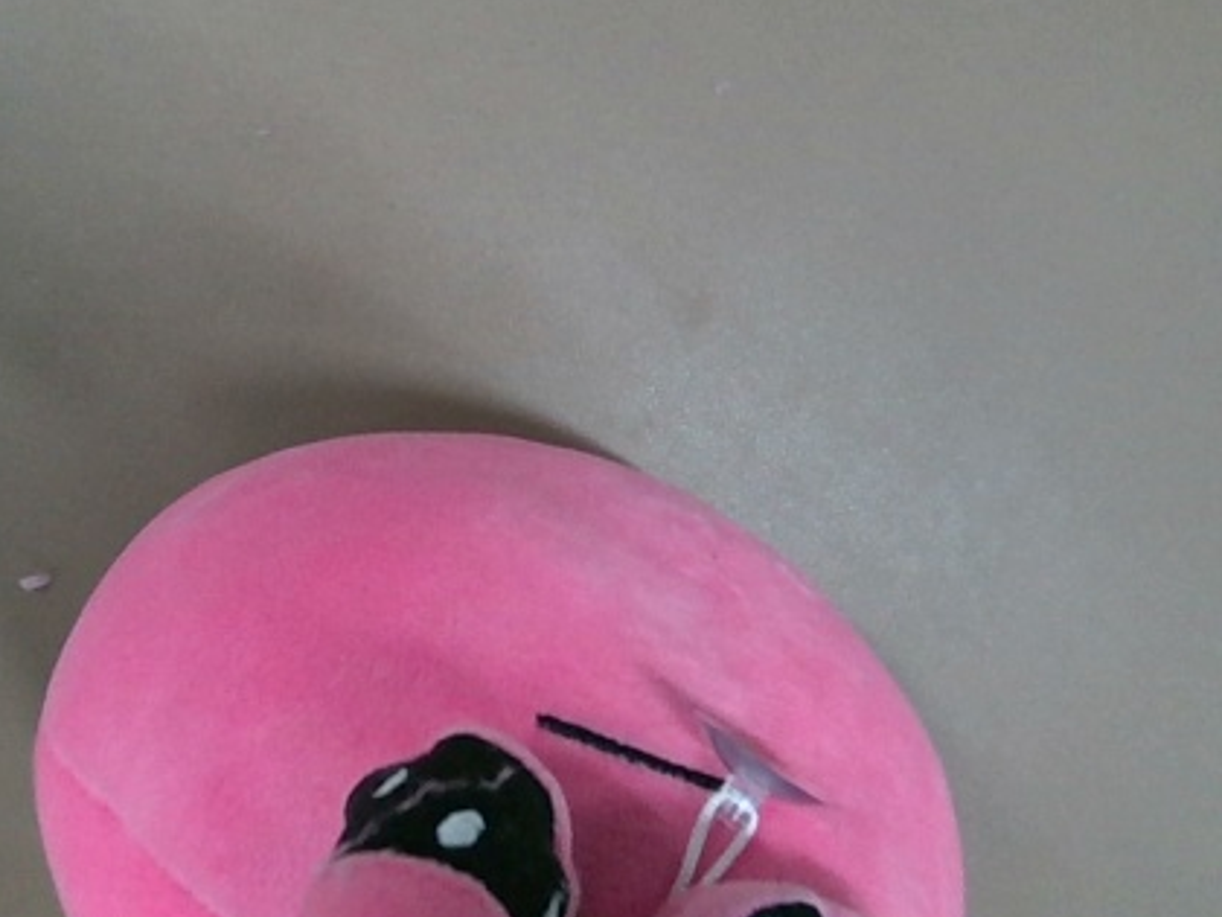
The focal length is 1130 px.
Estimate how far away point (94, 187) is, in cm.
26.1
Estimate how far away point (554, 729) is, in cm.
16.7
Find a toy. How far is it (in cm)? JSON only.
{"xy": [504, 647], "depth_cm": 17.3}
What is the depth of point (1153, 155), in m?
0.271
